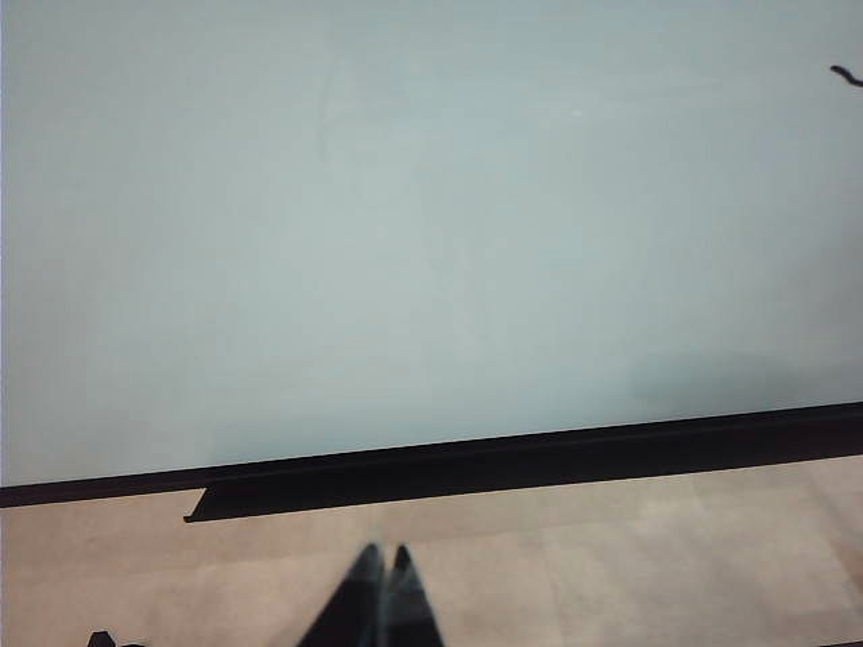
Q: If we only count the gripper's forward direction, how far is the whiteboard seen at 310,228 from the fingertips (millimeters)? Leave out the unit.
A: 326
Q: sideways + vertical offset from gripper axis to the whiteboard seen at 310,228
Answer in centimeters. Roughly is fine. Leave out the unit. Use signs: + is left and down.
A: [8, 6]
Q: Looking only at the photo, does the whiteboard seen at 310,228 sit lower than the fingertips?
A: no
